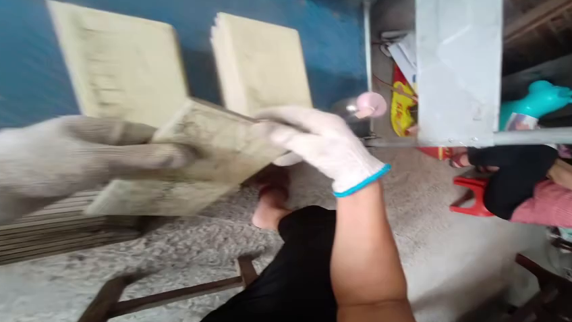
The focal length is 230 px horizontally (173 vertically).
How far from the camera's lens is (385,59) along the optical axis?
2.538 feet

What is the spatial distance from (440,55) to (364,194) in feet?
1.135

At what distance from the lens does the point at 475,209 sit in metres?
0.897

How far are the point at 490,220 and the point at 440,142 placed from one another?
4.877 feet

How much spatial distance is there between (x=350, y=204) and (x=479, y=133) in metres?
0.262

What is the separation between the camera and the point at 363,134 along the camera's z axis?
1.868ft

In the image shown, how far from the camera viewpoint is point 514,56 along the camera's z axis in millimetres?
804

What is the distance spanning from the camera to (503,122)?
80.0 cm

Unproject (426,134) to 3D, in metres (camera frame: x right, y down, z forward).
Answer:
(0.257, -0.066, 0.370)

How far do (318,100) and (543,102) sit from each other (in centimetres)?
102.6

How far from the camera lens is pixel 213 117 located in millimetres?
210

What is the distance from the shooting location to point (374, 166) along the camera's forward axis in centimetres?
20.8

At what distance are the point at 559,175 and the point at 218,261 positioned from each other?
3.921 feet

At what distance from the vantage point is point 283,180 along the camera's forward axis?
0.687 meters

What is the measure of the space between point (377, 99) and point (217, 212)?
21.57 inches

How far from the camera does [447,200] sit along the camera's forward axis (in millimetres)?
986

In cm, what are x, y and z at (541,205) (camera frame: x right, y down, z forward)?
(99.3, 23.9, 65.1)

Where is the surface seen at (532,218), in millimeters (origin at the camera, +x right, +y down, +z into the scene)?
(997, 321, 689)
